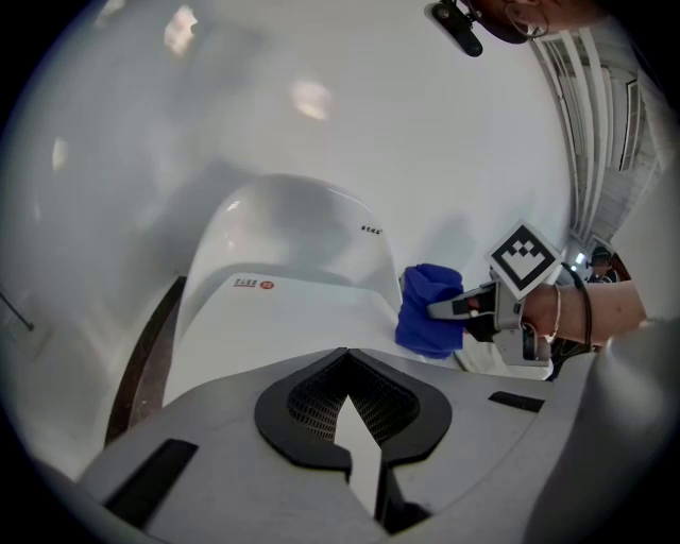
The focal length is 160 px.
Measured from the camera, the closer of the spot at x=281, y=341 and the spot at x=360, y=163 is the spot at x=281, y=341.
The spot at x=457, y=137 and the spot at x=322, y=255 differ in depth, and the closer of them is the spot at x=322, y=255.
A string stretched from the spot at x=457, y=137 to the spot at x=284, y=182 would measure 80.5 cm.
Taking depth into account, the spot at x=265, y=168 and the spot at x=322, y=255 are 41.4 cm apart.
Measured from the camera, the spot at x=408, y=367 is 7.8 cm away.
